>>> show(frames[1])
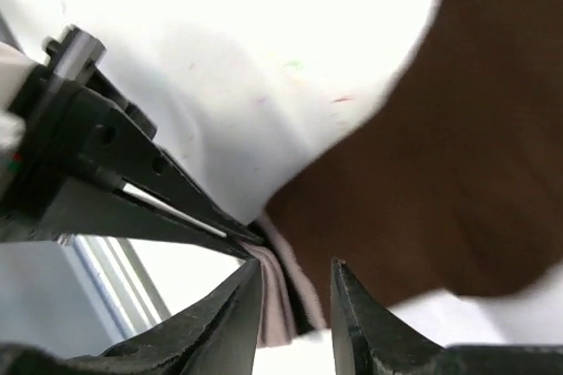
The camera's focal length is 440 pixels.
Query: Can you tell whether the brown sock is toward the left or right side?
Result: right
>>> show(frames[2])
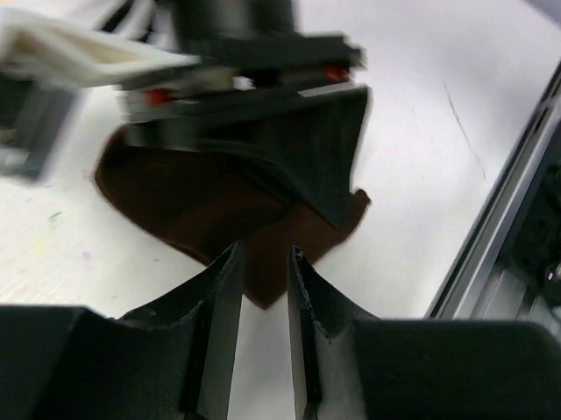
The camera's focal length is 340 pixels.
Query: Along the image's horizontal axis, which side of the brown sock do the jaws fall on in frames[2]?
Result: right
